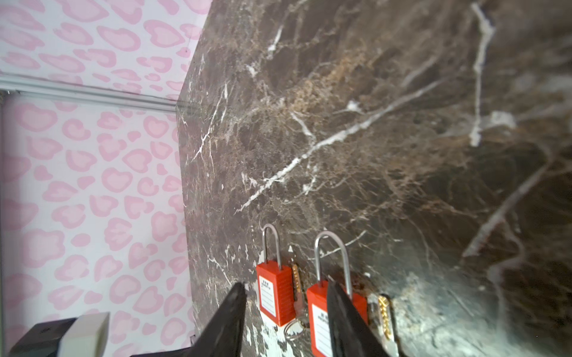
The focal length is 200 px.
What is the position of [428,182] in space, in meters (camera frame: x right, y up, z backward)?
(0.073, -0.001, -0.101)

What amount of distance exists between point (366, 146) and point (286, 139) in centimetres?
8.4

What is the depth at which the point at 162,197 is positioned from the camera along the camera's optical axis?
66.5 cm

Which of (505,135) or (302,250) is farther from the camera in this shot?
(302,250)

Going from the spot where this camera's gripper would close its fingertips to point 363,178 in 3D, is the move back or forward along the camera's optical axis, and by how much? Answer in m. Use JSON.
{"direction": "forward", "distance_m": 0.036}

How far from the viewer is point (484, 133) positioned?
0.275 feet

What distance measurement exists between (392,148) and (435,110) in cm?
2.6

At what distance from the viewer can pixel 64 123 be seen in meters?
0.549

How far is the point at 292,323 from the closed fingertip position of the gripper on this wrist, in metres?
0.124

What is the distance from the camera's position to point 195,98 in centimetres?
45.0

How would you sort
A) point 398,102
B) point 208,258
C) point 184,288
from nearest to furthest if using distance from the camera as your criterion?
point 398,102, point 208,258, point 184,288

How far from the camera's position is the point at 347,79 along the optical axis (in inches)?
5.30

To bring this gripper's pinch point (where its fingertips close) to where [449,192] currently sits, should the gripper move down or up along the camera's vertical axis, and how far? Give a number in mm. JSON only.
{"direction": "up", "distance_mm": 44}

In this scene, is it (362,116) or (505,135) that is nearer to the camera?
(505,135)

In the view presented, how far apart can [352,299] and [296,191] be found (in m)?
0.089

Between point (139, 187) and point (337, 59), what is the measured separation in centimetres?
70.6

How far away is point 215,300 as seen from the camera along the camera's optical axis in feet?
1.361

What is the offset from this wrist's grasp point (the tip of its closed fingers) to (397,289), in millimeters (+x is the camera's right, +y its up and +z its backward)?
(67, -9, -22)

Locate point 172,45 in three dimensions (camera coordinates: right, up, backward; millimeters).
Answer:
(-258, 289, -462)

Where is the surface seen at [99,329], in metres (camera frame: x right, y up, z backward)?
(-0.146, -0.111, -0.157)

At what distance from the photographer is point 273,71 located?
0.204 meters

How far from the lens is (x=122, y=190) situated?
607 mm

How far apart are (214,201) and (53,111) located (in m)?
0.557

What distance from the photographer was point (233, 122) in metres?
0.292

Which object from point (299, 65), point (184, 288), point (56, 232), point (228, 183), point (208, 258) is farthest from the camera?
point (184, 288)

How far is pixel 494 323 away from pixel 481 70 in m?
0.101
